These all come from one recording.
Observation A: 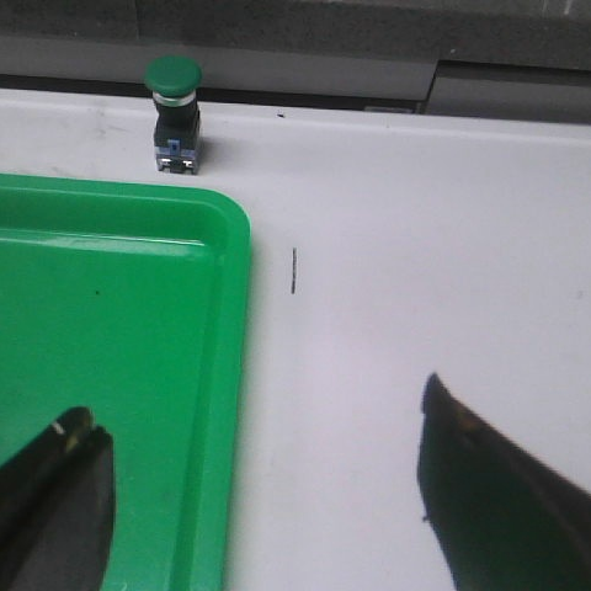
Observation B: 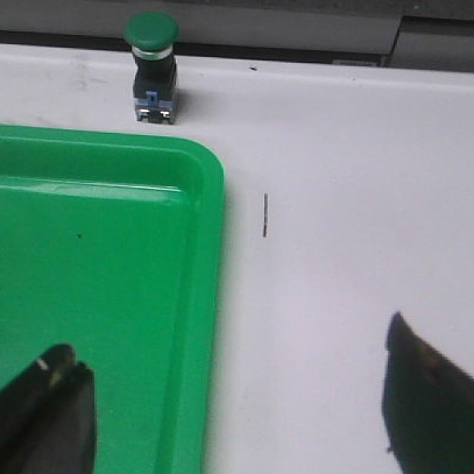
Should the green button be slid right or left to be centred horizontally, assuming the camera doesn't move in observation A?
right

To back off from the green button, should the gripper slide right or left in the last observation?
right

